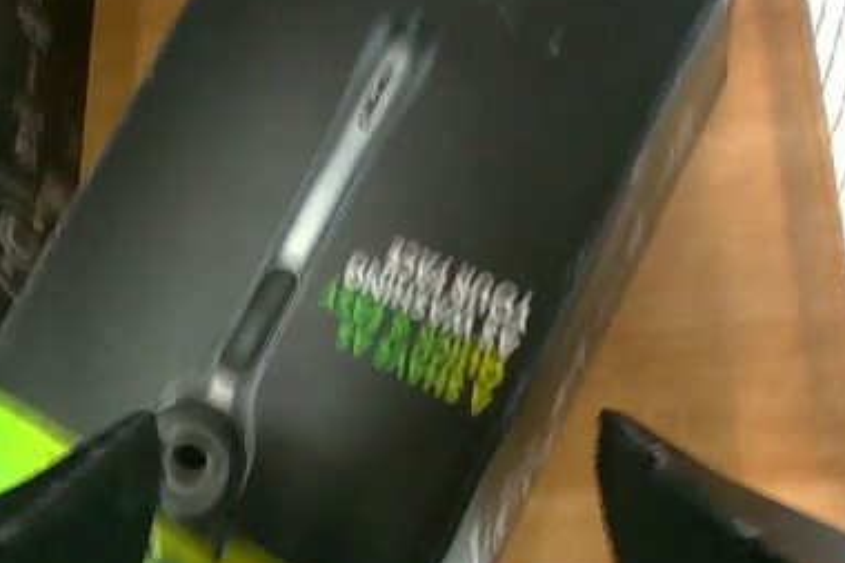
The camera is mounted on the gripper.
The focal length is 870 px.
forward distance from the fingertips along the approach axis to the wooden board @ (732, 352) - 0.030 meters
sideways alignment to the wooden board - 0.075 meters to the right
